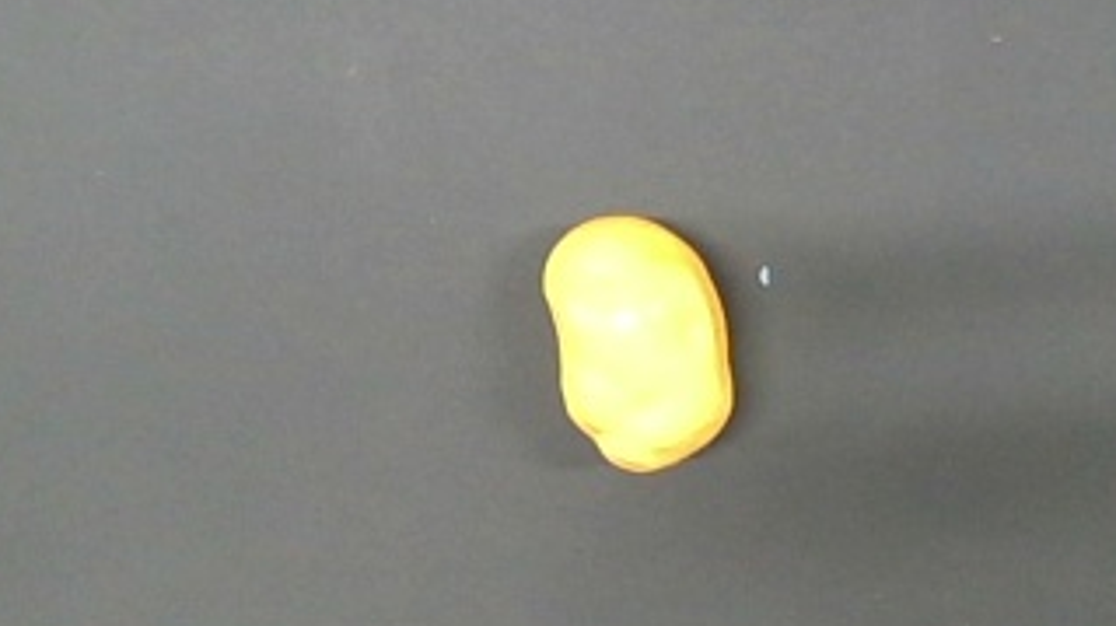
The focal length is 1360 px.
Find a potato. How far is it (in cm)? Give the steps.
Position in the image: (638, 344)
Edges: (620, 216), (665, 471)
Span in pixels = sqrt((665 - 620)^2 + (471 - 216)^2) = 259 px
Actual span: about 9.3 cm
Depth = focal length * actual span / span in pixels = 1360 * 9.3 / 259 = 48.8 cm
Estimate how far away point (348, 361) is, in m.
0.527
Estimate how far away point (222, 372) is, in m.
0.527
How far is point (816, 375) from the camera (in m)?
0.529
